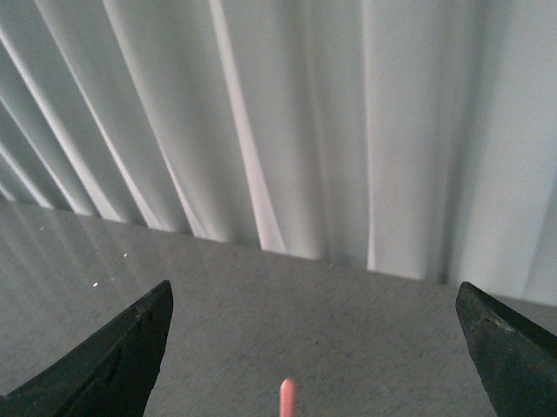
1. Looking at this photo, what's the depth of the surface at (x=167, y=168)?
The surface at (x=167, y=168) sits about 25.0 in away.
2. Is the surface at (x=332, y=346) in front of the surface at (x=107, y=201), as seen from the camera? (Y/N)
Y.
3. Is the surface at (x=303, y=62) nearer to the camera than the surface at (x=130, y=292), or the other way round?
The closer one is the surface at (x=303, y=62).
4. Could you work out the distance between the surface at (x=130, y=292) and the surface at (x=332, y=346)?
I get 14.5 in.
